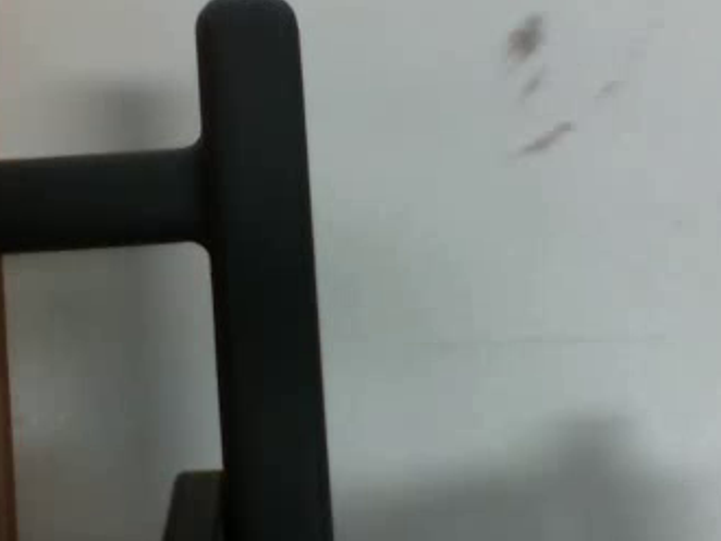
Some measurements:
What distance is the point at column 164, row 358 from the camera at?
246 mm
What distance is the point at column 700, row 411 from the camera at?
249 mm
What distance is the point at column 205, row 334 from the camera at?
246 mm
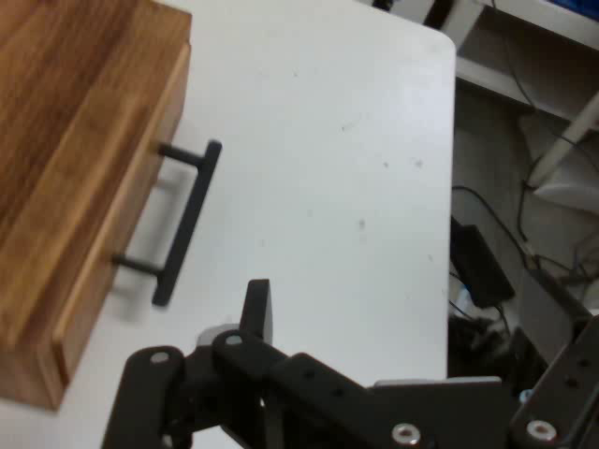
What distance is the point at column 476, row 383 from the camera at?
117 mm
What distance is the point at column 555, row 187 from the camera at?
1919 mm
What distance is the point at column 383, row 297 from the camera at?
584 mm
